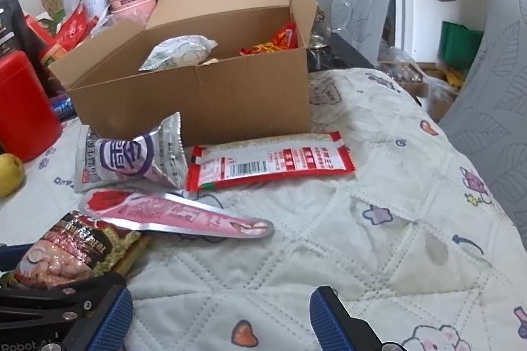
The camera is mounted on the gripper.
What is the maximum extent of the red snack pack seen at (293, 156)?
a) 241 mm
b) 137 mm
b
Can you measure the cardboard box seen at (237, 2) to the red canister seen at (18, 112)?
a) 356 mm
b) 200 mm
a
